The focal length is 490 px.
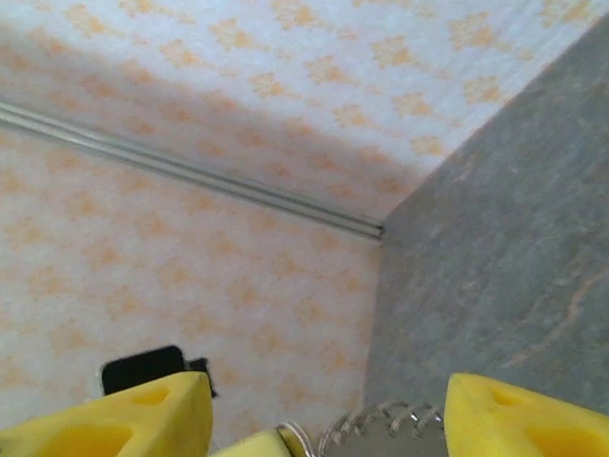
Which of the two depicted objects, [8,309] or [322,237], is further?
[322,237]

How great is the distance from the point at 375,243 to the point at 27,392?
634 millimetres

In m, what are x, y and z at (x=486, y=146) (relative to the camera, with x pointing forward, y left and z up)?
(0.613, -0.232, 0.104)

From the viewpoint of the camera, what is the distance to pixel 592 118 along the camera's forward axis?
1.416 ft

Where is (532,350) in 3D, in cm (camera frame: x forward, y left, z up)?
(42.6, -20.1, -10.8)

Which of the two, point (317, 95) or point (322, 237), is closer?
point (317, 95)

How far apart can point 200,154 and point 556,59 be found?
593 mm

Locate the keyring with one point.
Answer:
[301,452]

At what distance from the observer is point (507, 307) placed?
0.48m

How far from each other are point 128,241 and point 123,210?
0.185 feet

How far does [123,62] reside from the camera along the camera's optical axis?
2.280ft

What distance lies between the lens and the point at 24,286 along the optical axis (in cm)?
79.1

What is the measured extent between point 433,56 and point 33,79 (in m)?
0.61

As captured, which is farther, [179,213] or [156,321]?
[179,213]

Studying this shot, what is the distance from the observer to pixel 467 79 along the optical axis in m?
0.58

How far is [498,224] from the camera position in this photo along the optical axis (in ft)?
1.75

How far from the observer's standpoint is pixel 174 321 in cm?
84.0

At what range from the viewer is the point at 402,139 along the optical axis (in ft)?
2.34
